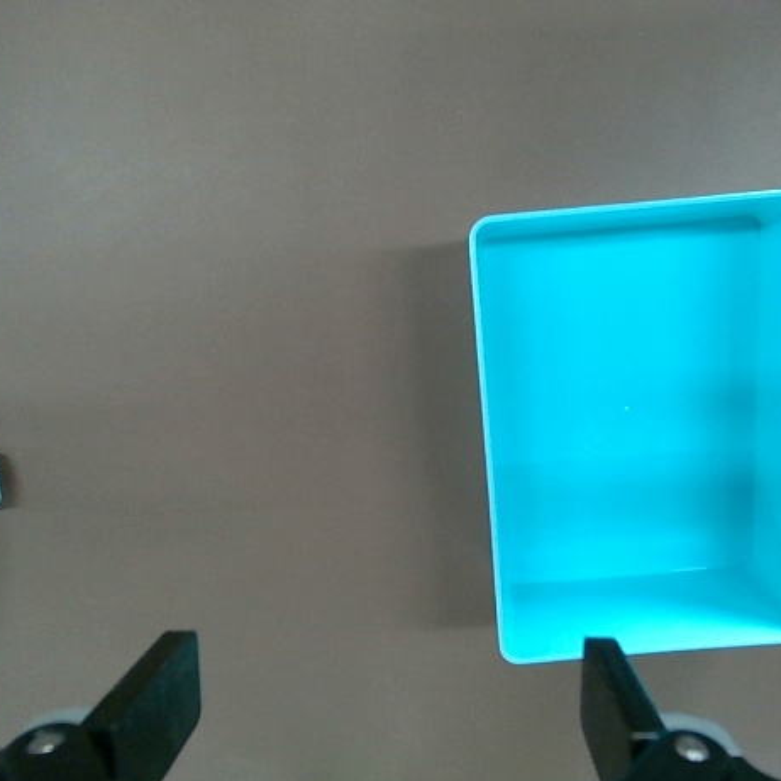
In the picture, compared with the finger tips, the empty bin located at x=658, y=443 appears higher.
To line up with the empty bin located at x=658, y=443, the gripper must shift right.
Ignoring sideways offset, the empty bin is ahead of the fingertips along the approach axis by 38.3 centimeters.
